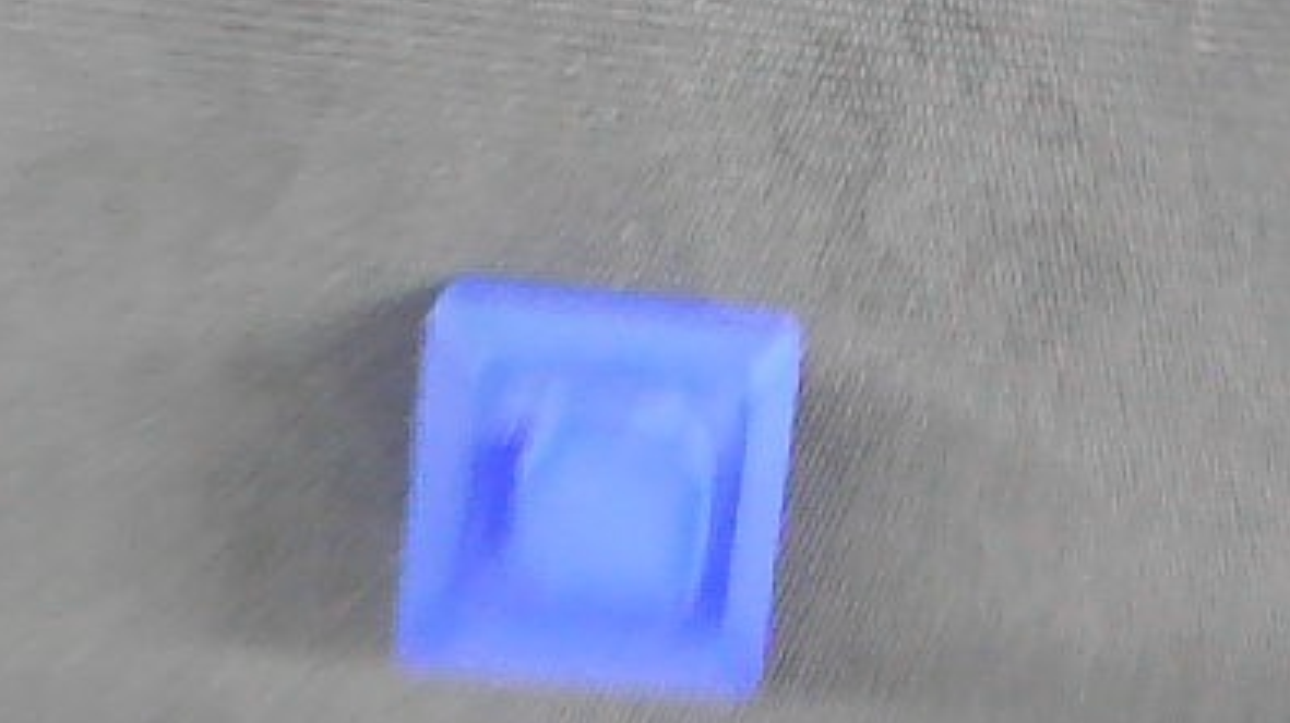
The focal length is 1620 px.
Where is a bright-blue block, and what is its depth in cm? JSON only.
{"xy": [597, 433], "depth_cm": 18.5}
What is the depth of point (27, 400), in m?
0.273
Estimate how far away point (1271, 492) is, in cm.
27.8
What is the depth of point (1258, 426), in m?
0.276
